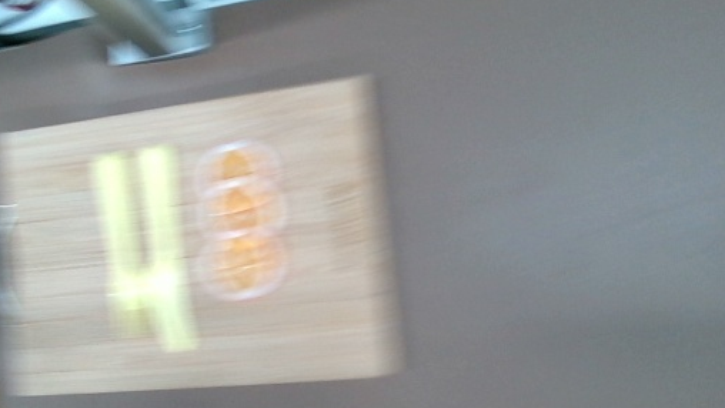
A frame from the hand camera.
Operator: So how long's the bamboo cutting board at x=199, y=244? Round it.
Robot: Around 34 cm long.
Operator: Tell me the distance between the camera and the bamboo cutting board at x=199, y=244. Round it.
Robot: Its depth is about 46 cm.
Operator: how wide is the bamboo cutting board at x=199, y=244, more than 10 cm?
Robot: yep
